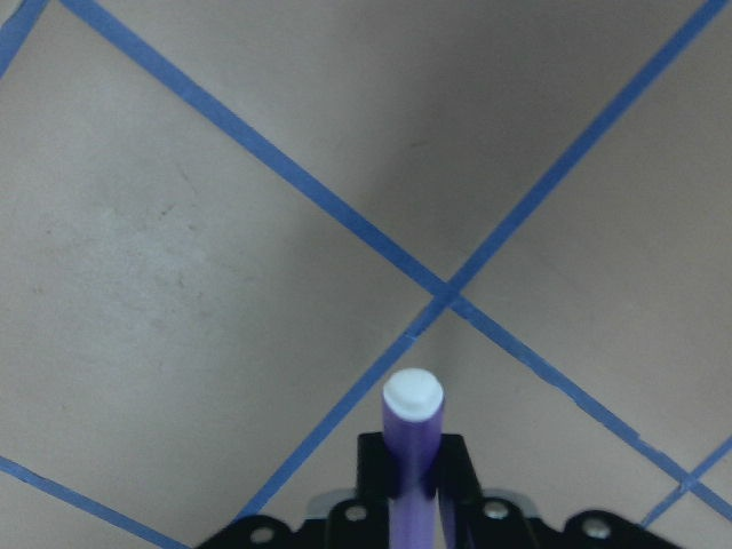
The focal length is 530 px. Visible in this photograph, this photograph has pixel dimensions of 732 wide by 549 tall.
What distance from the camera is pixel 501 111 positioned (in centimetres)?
27.0

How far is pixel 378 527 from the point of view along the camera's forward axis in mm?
109

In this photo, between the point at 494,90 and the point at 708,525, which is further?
the point at 708,525

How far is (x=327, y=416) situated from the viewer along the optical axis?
322mm

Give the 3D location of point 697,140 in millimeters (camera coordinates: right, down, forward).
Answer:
(178, -74, 287)

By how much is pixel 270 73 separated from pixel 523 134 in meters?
0.131

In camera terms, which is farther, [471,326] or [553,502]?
[553,502]

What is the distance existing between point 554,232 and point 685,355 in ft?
0.421

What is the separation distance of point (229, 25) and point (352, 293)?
14.6cm

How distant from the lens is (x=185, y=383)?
303 millimetres

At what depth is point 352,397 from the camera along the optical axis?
319 mm

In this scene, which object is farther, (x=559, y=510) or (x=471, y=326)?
(x=559, y=510)

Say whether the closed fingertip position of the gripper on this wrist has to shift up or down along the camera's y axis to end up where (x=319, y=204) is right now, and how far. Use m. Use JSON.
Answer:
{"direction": "up", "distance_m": 0.095}

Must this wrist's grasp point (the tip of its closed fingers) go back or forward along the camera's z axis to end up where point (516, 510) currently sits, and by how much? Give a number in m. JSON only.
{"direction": "back", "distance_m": 0.047}

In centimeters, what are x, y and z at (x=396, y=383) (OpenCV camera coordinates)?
(0.7, 2.8, 14.0)

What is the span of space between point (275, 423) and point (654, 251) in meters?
0.246

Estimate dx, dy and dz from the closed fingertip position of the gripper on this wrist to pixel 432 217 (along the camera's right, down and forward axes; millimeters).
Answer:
(22, -89, 126)

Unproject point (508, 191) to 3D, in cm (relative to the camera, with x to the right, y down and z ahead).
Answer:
(7.5, -4.6, 28.5)

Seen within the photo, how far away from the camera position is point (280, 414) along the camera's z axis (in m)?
0.318

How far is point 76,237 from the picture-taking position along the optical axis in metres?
0.268

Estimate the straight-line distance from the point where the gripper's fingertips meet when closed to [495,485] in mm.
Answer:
223

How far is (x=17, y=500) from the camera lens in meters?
0.318

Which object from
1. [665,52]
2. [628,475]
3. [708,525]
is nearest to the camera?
[665,52]

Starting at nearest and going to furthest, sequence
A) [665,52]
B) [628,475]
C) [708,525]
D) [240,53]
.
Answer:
[240,53] → [665,52] → [628,475] → [708,525]

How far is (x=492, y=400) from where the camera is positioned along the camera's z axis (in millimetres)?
332

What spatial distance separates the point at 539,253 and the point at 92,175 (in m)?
0.238

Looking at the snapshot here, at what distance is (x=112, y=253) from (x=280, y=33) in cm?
13.8
